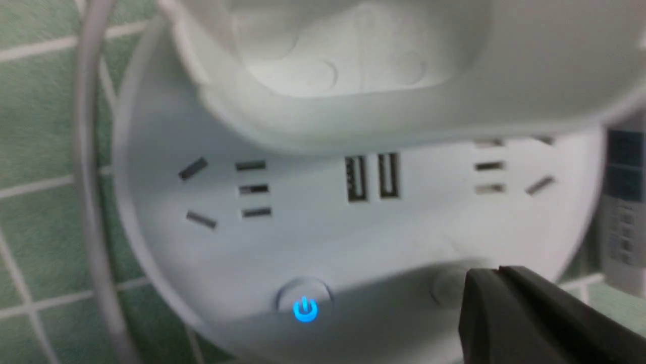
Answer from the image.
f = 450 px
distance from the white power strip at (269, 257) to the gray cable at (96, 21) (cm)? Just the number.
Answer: 8.2
